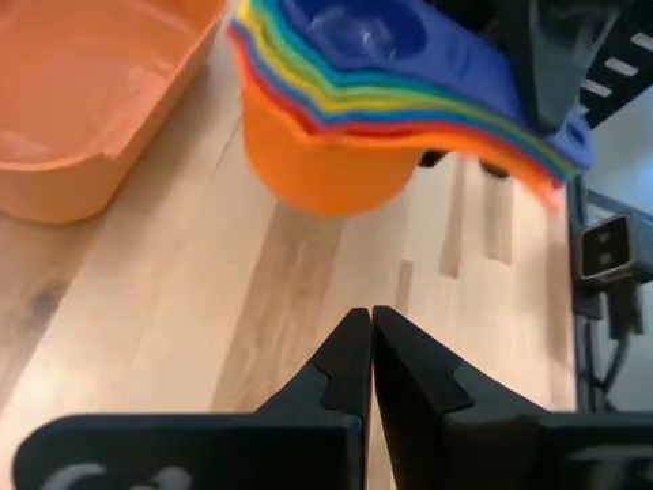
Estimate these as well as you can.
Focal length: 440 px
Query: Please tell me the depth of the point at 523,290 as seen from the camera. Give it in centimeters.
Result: 33 centimeters.
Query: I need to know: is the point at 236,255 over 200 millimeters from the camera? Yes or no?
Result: Yes.
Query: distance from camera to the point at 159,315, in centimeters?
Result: 24 centimeters.
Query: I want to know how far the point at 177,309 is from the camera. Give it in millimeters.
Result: 242 millimeters.
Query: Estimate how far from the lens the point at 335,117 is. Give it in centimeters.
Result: 14 centimeters.
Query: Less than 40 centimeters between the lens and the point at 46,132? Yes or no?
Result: Yes.
